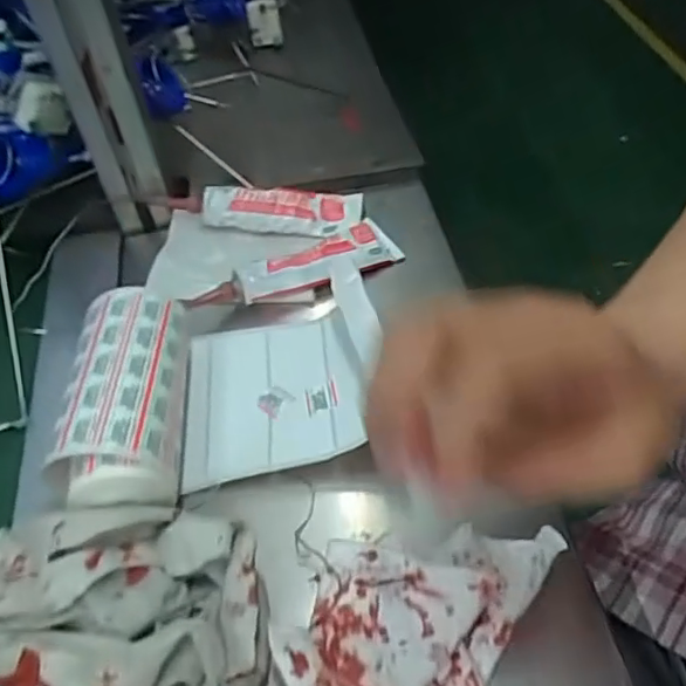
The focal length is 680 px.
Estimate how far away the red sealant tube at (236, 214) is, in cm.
46.1
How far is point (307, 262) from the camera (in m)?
0.413
